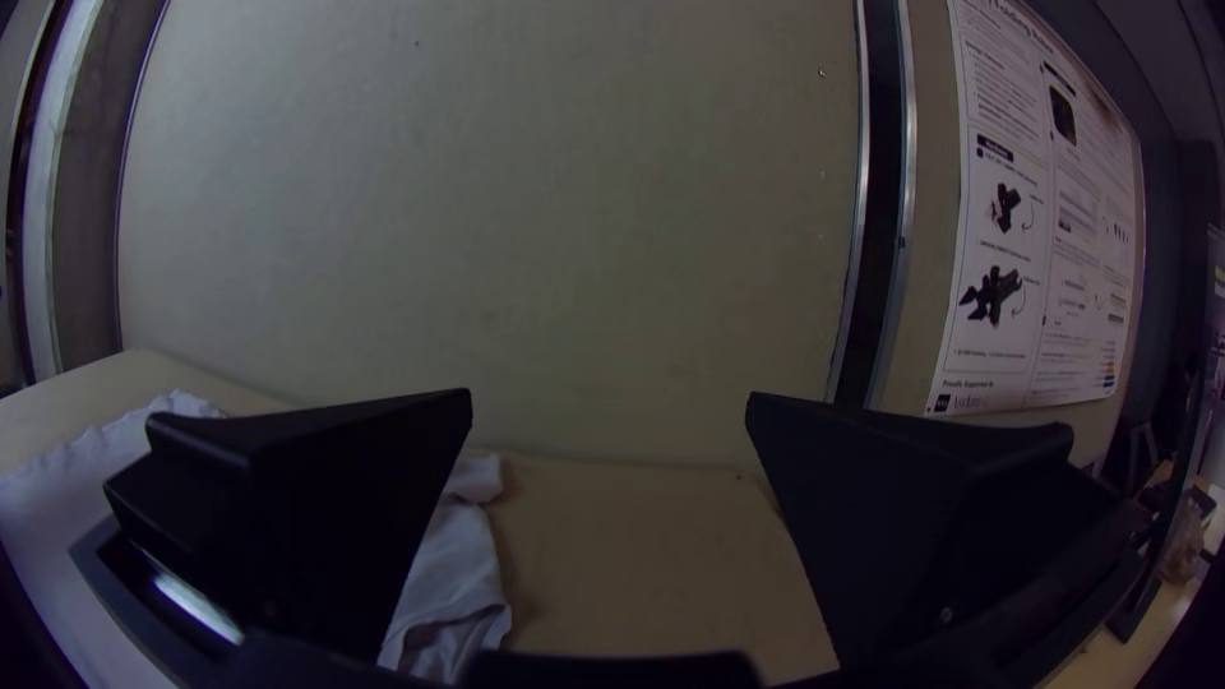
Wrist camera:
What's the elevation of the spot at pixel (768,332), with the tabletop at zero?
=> Relative to the tabletop, the height of the spot at pixel (768,332) is 20.1 cm.
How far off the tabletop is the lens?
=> The camera is 30.2 cm above the tabletop.
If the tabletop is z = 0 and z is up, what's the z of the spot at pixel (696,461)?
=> Relative to the tabletop, the height of the spot at pixel (696,461) is 0.0 cm.
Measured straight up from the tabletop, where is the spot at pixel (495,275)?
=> The spot at pixel (495,275) is 23.3 cm above the tabletop.
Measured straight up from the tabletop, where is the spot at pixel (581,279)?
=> The spot at pixel (581,279) is 24.1 cm above the tabletop.
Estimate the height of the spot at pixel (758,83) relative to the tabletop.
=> Measured up from the tabletop, the spot at pixel (758,83) is at 54.3 cm.
